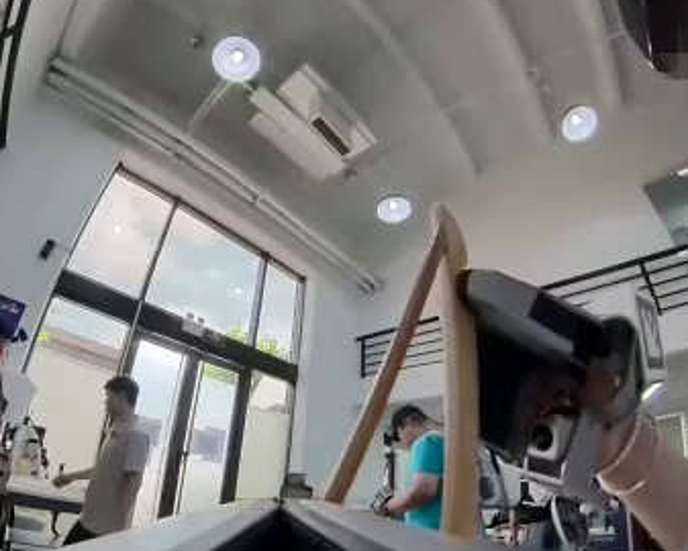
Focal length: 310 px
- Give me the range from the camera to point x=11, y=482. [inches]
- Approximately 35.2 in.
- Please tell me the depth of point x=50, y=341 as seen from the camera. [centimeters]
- Depth: 211.5 cm.
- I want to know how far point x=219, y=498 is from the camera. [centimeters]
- It's about 280.9 cm away.
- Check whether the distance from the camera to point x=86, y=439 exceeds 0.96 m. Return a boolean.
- True
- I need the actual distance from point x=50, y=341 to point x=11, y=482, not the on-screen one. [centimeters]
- My estimate is 162.1 cm.
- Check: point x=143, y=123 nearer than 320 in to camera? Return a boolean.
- True
